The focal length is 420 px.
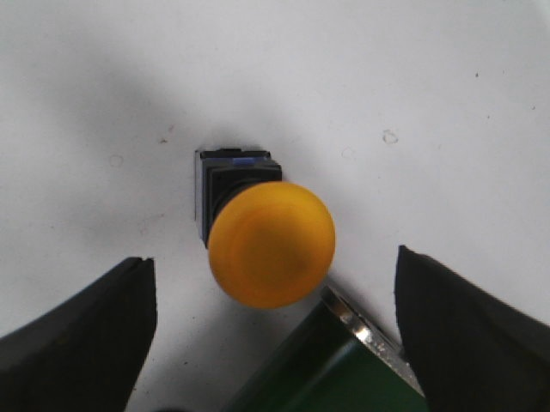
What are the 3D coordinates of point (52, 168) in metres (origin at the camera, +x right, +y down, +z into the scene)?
(-0.089, -0.007, 0.169)

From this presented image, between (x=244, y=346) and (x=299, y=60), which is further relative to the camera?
(x=244, y=346)

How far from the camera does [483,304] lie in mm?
85

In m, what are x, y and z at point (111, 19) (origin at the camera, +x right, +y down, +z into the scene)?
(-0.063, -0.064, 0.162)

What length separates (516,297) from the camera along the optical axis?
10.34 inches

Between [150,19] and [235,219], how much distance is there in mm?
97

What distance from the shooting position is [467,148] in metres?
0.23

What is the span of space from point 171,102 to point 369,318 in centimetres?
15.4

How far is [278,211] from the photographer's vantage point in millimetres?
120

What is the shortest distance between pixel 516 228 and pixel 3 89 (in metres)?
0.27

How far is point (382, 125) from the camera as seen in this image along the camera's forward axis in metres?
0.21

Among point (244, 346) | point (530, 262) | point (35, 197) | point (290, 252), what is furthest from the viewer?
point (530, 262)

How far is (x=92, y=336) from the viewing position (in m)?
0.08

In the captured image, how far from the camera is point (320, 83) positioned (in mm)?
193

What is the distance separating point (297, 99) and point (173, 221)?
79 mm

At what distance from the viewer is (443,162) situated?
8.78 inches

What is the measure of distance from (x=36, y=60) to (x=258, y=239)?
112mm

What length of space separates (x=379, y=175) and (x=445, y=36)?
2.90 inches

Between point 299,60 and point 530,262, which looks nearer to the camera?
point 299,60

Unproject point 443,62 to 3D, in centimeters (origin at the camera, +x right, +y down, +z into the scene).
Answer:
(8.2, -6.1, 20.8)

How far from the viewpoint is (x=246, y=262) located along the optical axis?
120 millimetres

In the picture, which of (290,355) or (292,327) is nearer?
(290,355)

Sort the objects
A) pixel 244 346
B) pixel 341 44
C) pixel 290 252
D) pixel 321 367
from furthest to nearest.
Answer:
pixel 244 346, pixel 341 44, pixel 321 367, pixel 290 252
